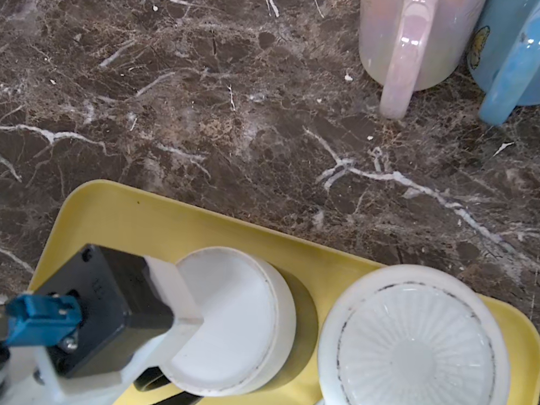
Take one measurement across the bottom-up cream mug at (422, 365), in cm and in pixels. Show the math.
True size ≈ 8.9 cm
Opposite edges: (318, 368), (508, 364)
Apparent size = sqrt((508 - 318)^2 + (368 - 364)^2) = 190 px
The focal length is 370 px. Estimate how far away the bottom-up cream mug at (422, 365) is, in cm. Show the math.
Distance = focal length * true size / apparent size = 370 * 8.9 / 190 = 17.3 cm
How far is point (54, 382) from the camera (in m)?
0.113
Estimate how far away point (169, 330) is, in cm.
12.6
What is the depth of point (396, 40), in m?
0.211
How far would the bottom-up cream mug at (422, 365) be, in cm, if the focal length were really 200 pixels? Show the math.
Distance = focal length * true size / apparent size = 200 * 8.9 / 190 = 9.4 cm
